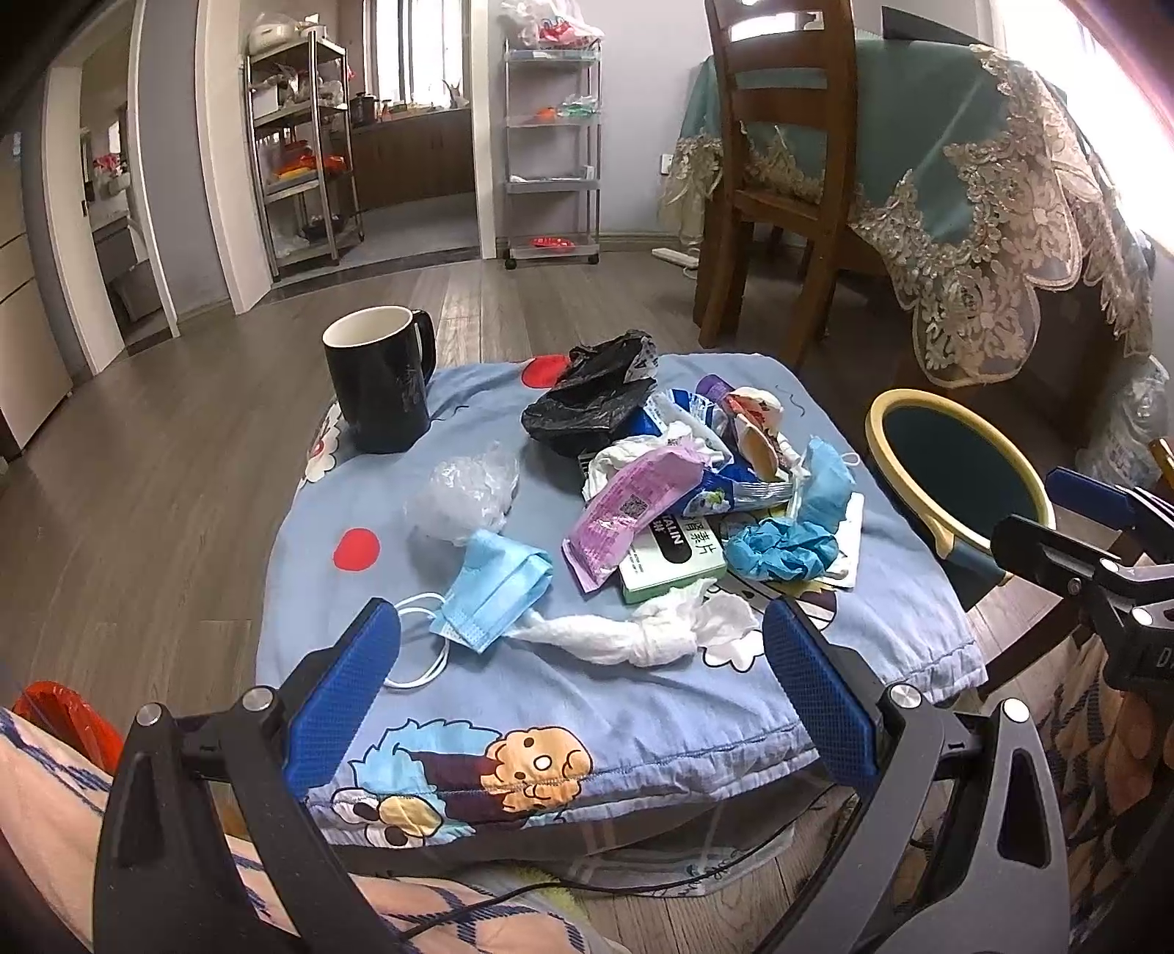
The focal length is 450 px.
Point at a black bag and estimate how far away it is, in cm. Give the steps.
Position in the image: (595, 397)
Opposite edges: (551, 448), (642, 331)
Size in the image = √((642 - 551)² + (448 - 331)²) = 148 px
True size ≈ 11.6 cm
Distance = focal length × true size / size in the image = 450 × 11.6 / 148 = 35.3 cm
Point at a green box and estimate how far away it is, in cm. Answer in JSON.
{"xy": [672, 558], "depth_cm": 28.4}
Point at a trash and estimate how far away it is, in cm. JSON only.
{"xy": [661, 478], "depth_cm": 27.3}
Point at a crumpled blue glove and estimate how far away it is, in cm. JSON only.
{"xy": [782, 551], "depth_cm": 26.9}
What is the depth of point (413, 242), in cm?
194.0
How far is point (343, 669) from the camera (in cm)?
7.7
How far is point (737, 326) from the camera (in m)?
1.107
